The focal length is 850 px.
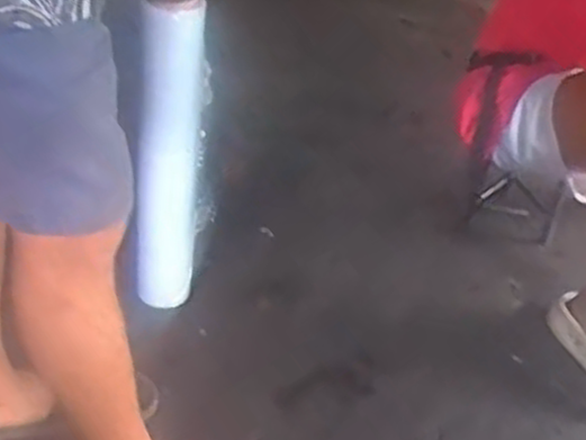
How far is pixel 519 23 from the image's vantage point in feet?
4.903

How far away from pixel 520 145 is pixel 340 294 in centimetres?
38.5

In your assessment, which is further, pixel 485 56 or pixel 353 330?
pixel 485 56

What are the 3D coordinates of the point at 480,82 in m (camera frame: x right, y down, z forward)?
(0.306, -0.224, 1.395)

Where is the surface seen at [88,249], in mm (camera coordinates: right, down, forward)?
(-184, 26, 754)

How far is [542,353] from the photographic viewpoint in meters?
1.370

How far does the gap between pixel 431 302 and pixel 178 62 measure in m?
0.619

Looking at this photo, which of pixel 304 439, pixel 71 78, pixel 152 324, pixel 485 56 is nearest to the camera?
pixel 71 78

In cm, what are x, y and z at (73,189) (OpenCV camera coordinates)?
(-20.8, -2.9, 79.4)

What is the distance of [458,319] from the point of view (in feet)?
4.732

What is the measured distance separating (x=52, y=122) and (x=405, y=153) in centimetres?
123.6

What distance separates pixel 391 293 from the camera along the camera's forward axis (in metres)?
1.476

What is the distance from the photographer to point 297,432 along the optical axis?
1.168 m

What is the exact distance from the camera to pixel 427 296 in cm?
147.5

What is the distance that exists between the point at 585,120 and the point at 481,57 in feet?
0.803

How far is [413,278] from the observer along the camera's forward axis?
4.959 feet

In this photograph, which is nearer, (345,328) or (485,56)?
(345,328)

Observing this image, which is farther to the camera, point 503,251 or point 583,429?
point 503,251

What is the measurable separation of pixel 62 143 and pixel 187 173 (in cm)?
53.2

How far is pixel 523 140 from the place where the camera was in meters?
1.353

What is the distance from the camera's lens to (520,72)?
4.548 ft

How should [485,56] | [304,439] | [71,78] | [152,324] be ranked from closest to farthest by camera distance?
[71,78], [304,439], [152,324], [485,56]

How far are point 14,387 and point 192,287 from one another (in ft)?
1.370
